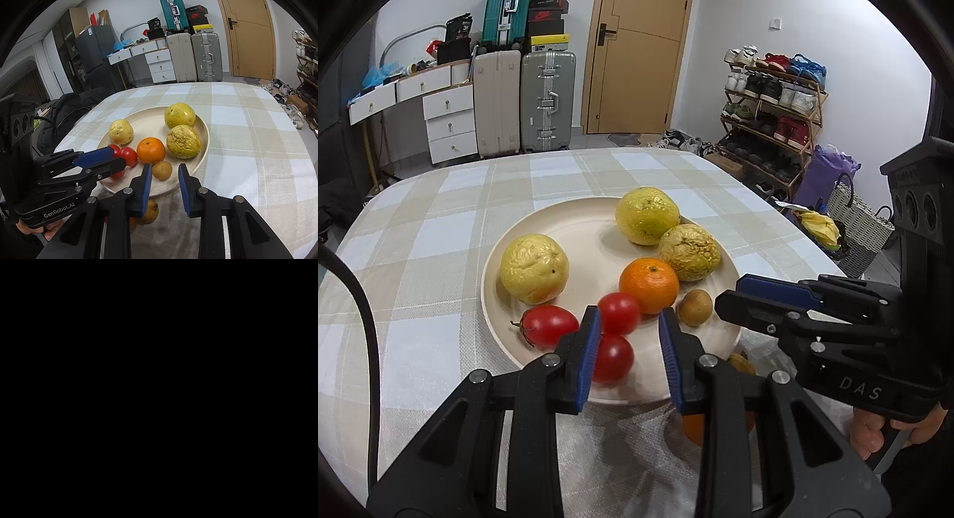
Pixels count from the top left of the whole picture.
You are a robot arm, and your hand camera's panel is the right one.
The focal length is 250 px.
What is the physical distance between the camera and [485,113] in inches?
52.79

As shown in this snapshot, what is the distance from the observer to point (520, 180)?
407mm

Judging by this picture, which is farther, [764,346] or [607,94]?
[607,94]

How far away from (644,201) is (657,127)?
10.719ft

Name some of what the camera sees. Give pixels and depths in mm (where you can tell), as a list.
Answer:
- shoe rack (771, 107)
- cream plate (572, 223): 307 mm
- small brown fruit (695, 307): 208 mm
- checked cloth (449, 223): 292 mm

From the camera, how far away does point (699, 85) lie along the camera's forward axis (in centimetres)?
253.9

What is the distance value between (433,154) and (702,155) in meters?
2.531

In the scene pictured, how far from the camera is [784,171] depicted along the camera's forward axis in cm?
160.8

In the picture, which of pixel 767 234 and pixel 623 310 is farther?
pixel 767 234

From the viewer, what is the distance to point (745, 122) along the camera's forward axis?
1753 mm

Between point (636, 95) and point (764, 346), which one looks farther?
point (636, 95)

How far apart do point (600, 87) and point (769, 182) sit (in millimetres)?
2066

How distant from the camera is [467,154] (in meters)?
1.508

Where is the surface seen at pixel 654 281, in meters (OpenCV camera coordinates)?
(0.020, 0.025, 0.205)

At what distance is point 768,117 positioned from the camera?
1599 millimetres

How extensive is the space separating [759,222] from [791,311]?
35.3 centimetres

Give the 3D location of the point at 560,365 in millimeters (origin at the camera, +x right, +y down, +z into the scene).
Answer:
(-24, 39, 74)

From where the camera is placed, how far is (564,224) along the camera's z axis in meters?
0.300
